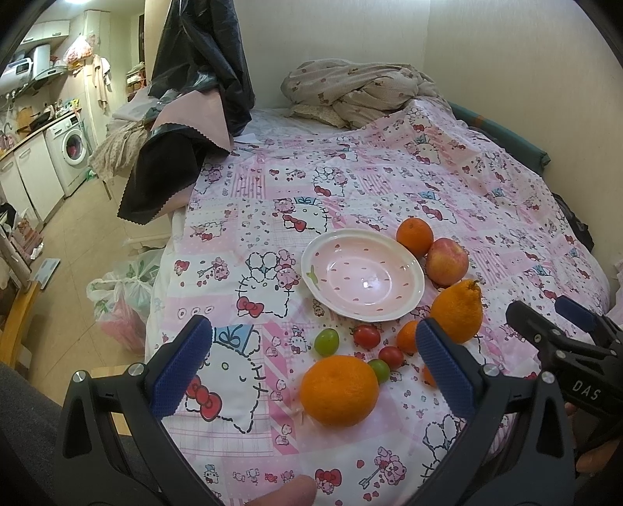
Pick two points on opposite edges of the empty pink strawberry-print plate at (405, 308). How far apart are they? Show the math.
Physical span ≈ 20.2 cm
Edges: (301, 258), (424, 291)
Span in pixels = √((424 − 301)² + (291 − 258)²) = 127 px
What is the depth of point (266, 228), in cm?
45.3
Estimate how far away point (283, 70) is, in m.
1.27
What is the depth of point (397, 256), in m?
0.42
